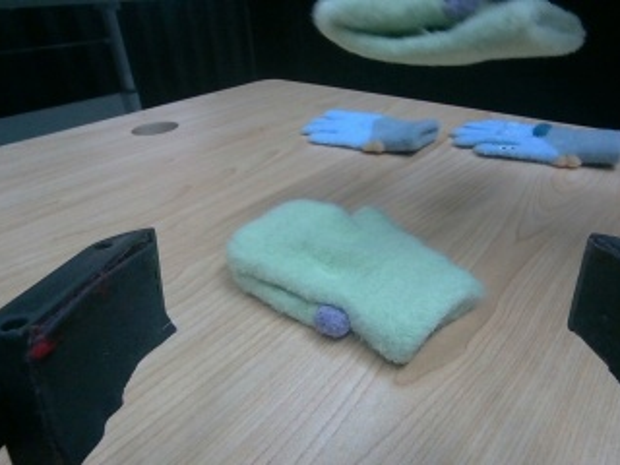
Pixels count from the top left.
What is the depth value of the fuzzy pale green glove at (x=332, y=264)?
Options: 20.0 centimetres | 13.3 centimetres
20.0 centimetres
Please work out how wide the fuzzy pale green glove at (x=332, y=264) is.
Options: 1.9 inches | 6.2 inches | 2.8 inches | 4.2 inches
4.2 inches
